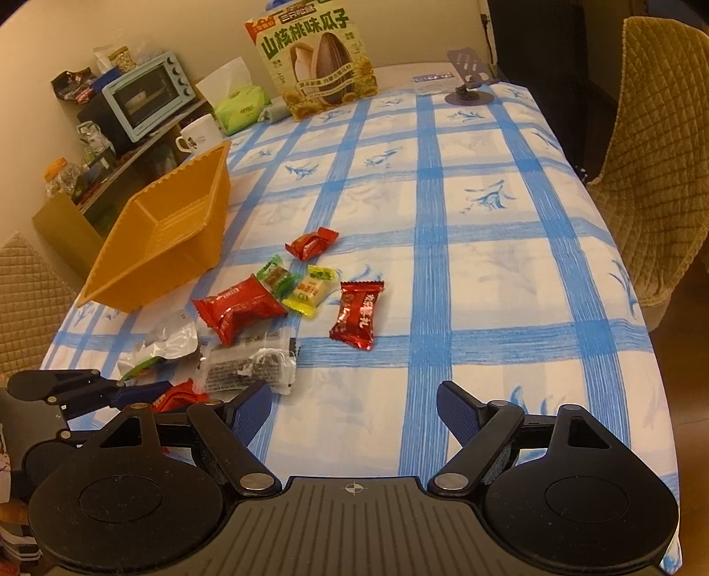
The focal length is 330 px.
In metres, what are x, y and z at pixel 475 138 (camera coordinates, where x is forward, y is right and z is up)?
(0.368, 0.156, 0.216)

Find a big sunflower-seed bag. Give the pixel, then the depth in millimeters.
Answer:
[316,62], 502 millimeters

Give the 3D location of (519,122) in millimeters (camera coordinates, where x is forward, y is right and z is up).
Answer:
(373, 234, 259)

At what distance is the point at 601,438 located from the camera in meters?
0.062

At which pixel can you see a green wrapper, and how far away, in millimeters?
[275, 277], 284 millimeters

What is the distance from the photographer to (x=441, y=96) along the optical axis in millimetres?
494

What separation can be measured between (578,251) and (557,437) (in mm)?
222

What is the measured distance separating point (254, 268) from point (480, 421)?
281 millimetres

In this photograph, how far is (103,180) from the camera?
0.843 m

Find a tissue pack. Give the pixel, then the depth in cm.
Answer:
(241, 109), 66.5 cm

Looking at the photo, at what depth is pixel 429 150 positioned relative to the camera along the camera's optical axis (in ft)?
1.238

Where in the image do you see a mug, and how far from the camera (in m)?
[199, 135], 0.607 m

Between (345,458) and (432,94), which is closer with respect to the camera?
(345,458)

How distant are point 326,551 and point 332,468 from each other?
6.22 inches

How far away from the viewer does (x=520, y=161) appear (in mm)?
317

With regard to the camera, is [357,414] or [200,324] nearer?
[357,414]

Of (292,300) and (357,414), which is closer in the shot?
(357,414)

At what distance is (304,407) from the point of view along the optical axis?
0.712ft

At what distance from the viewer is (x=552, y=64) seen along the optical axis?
625mm

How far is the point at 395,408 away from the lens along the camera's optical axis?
199 millimetres

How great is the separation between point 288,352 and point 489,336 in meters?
0.139

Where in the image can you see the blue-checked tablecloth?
(488, 284)
